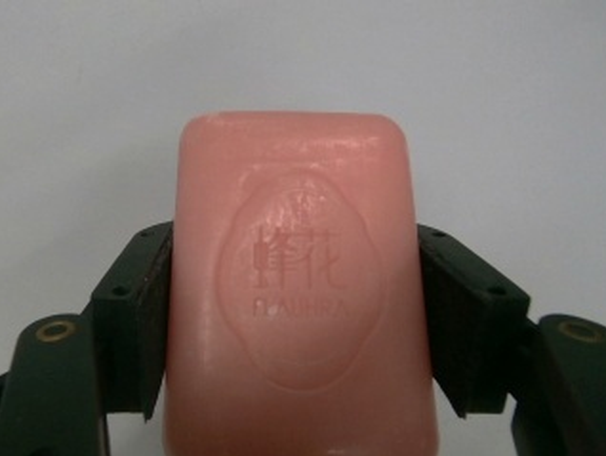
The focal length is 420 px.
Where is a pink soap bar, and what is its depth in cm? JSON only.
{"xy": [298, 373], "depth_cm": 7.5}
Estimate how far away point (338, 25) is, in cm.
17.8
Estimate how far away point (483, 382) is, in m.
0.071
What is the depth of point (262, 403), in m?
0.074
